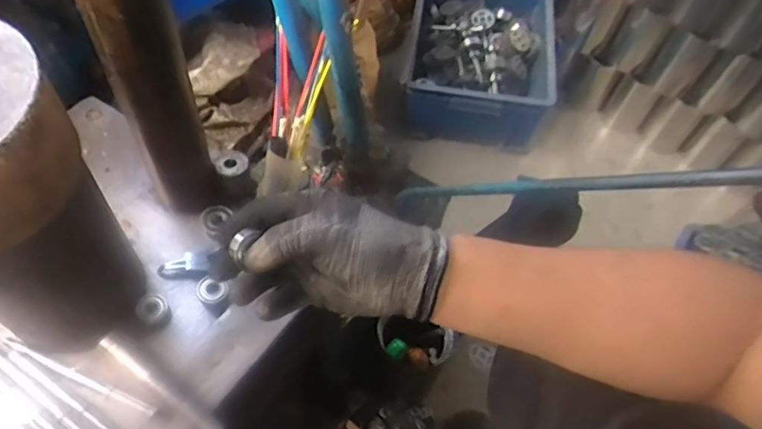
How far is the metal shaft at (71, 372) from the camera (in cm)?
48.9
